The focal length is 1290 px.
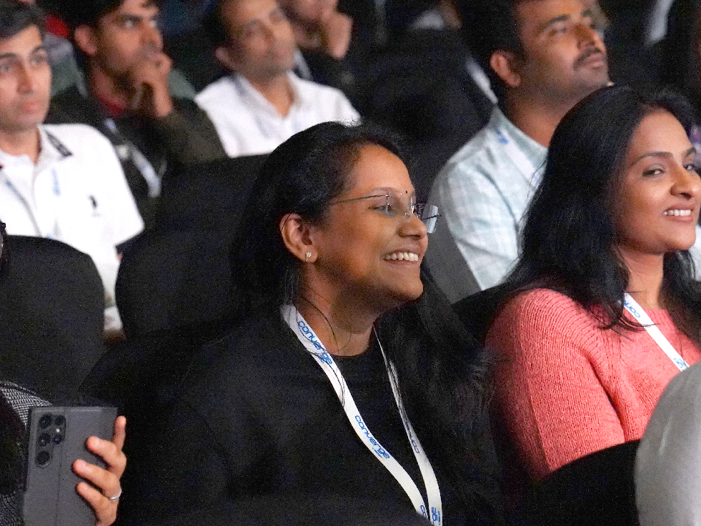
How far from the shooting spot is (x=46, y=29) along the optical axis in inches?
147

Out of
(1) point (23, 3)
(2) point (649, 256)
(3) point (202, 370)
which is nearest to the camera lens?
(3) point (202, 370)

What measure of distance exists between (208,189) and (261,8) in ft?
5.34

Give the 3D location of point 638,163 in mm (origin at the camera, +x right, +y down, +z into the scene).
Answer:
(492, -171, 2257)

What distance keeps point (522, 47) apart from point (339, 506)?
7.29 feet

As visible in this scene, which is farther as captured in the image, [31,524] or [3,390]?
[3,390]

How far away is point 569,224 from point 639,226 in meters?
0.12

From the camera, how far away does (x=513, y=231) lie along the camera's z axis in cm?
287

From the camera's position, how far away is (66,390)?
2242 millimetres

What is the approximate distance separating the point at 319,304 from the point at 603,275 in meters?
0.48

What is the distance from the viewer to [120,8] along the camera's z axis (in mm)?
4161

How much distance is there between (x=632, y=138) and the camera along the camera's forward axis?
88.8 inches

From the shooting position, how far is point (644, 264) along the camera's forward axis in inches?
89.5

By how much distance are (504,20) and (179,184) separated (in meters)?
0.93

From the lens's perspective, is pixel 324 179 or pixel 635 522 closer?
pixel 635 522

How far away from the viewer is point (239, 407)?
74.5 inches

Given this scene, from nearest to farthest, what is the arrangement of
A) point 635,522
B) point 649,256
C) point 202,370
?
point 635,522, point 202,370, point 649,256

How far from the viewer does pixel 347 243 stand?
6.85 feet

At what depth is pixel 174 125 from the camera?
162 inches

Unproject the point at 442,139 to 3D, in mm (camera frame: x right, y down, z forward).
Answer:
(256, -346, 3634)

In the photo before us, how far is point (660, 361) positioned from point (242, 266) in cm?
70

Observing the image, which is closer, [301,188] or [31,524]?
[31,524]

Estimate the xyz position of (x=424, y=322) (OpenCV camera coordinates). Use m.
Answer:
(0.12, 0.10, 2.13)
